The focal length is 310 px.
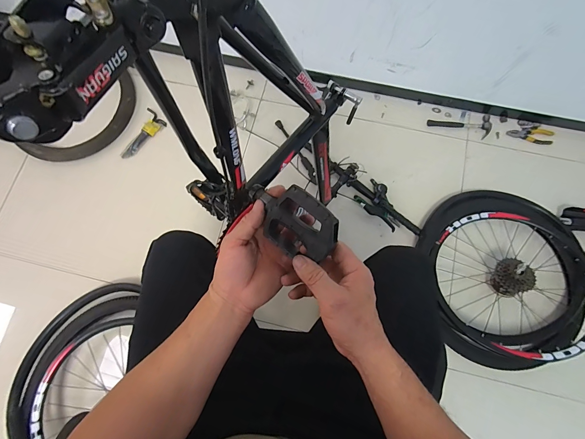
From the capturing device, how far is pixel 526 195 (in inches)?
41.88

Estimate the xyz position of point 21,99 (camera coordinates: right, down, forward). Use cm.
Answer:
(-10.5, -4.7, 12.0)

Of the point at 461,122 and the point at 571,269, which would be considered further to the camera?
the point at 461,122

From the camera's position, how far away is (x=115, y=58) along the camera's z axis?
0.141m

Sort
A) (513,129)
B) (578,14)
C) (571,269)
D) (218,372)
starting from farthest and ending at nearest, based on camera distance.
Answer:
(513,129) → (571,269) → (578,14) → (218,372)

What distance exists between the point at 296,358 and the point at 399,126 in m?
0.958

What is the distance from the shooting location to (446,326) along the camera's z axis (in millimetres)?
919

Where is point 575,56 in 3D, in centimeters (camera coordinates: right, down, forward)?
(80.4, -46.3, 87.2)

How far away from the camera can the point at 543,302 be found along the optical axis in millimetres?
1005

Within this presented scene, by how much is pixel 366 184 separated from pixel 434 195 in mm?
247

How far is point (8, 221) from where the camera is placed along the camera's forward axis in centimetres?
111.6

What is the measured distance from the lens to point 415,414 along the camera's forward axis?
0.303 m

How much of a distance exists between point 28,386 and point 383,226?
1200mm

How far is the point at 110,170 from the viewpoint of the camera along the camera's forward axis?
4.081 ft

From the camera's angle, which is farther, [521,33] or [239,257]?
[521,33]

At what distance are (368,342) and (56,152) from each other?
125.7 cm

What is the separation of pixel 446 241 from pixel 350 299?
2.794 feet

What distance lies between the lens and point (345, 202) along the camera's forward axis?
1.087 metres

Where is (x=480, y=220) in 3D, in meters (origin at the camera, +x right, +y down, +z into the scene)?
(0.645, 0.004, 1.051)

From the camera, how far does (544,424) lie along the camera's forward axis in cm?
93.4

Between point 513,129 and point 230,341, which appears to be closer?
point 230,341

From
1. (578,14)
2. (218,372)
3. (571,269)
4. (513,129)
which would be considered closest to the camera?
(218,372)

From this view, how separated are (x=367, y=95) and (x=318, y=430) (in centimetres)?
110.8
